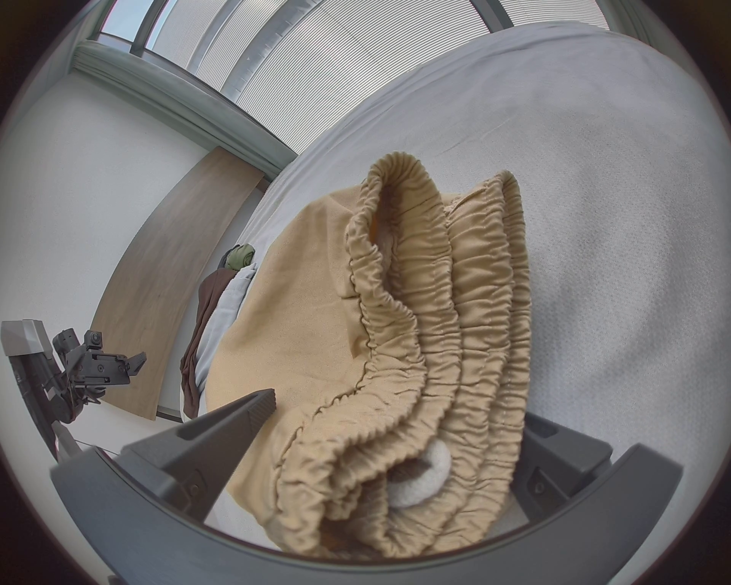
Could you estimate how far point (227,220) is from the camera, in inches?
36.1 inches.
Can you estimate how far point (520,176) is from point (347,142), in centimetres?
40.0 centimetres.
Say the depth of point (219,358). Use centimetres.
15.3 centimetres.
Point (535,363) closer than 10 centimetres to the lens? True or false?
True.
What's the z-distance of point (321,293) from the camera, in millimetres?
131 millimetres.
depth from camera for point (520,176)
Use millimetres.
86 millimetres.
